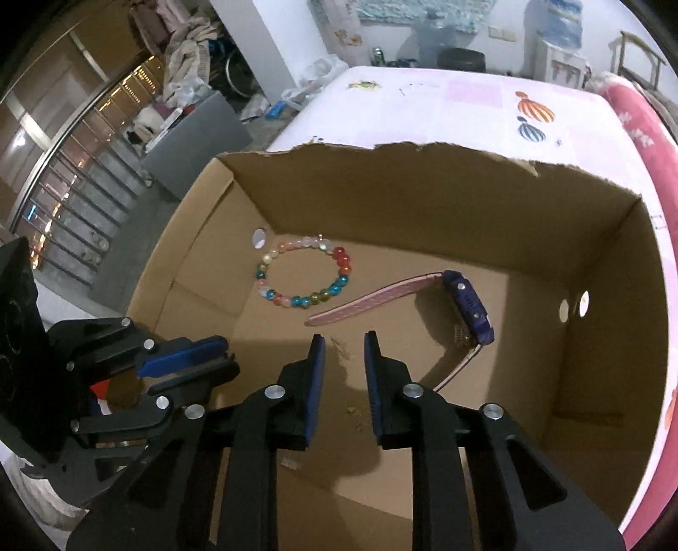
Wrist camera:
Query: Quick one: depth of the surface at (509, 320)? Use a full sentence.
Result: The estimated depth of the surface at (509, 320) from the camera is 168 millimetres.
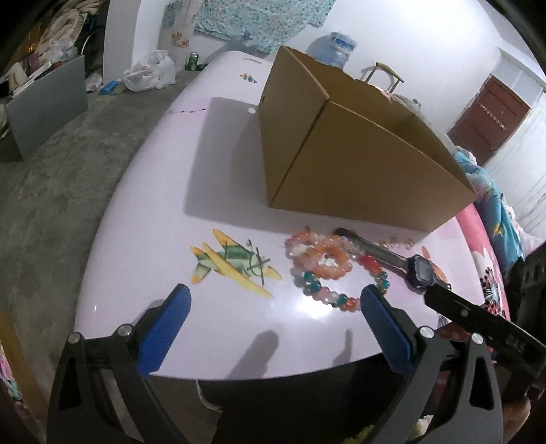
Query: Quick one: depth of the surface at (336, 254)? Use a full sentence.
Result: The estimated depth of the surface at (336, 254) from the camera is 198 millimetres.
